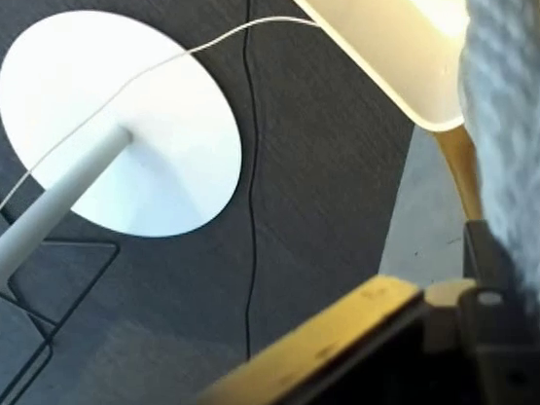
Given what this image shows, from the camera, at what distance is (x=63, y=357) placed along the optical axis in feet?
7.319

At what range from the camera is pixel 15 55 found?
1.676 metres

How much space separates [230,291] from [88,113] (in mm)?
551

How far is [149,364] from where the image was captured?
2.133 metres

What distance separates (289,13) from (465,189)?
0.887 m

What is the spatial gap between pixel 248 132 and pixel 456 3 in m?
0.981

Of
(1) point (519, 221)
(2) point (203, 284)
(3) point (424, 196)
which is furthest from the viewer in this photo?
(2) point (203, 284)

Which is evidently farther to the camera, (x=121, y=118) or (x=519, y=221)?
(x=121, y=118)

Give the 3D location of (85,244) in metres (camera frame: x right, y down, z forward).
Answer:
(-0.460, 0.107, 1.935)

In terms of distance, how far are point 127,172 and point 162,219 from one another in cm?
14.0

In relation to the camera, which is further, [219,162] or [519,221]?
[219,162]

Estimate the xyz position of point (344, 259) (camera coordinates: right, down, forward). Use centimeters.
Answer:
(17.9, 13.6, 169.8)

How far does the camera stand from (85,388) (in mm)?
2286

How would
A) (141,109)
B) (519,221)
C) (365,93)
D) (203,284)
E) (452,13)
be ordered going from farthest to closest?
(203,284)
(141,109)
(365,93)
(452,13)
(519,221)

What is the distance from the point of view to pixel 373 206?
1.590 metres

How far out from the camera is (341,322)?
0.394 feet

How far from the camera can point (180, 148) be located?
1.663 m

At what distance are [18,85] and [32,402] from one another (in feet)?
3.726

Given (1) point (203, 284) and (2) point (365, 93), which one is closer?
(2) point (365, 93)

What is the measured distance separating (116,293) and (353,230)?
2.348 feet

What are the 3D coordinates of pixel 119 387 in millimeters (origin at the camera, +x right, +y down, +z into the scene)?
(-434, 548, 2232)

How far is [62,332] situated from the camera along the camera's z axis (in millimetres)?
2165

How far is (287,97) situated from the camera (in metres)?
1.509
